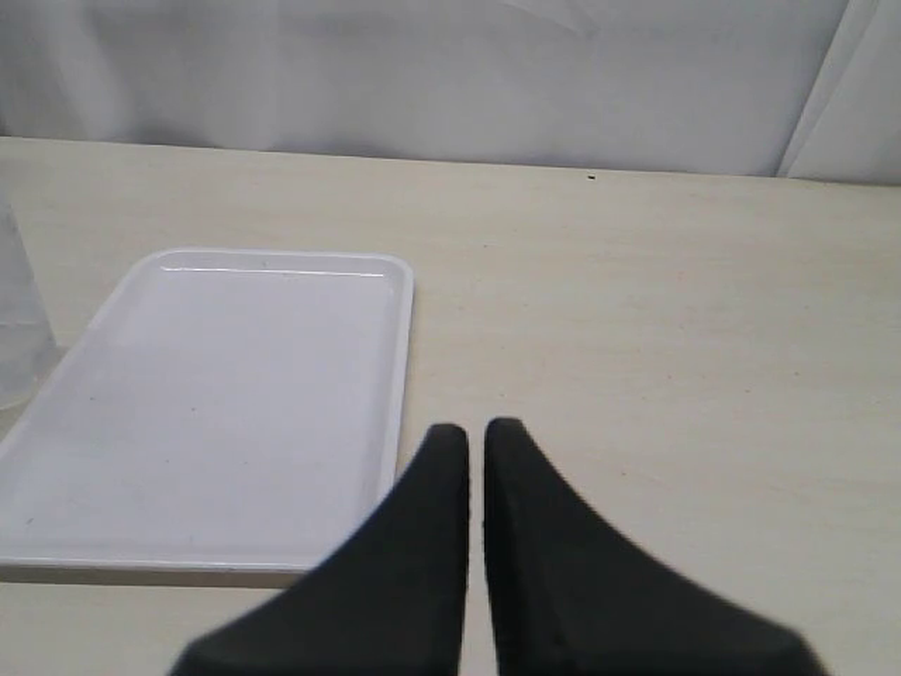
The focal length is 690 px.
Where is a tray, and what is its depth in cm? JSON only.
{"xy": [214, 430], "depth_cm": 38.5}
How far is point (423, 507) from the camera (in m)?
0.085
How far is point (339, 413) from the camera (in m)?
0.399
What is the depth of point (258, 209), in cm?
60.7
